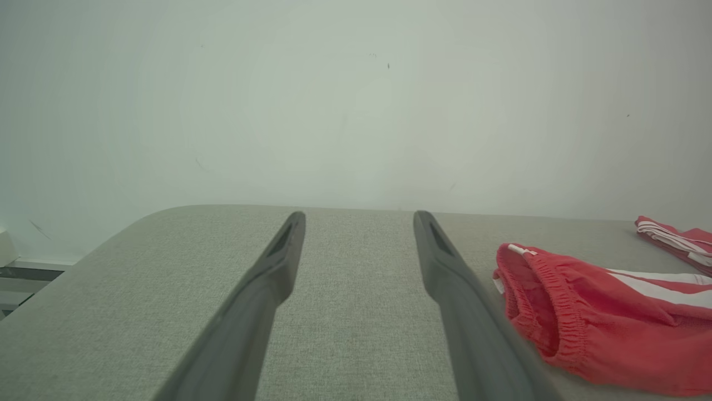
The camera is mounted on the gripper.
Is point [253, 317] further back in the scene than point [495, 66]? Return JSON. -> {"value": false}
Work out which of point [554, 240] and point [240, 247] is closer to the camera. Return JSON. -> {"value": "point [240, 247]"}
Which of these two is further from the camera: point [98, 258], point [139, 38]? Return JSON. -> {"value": "point [139, 38]"}
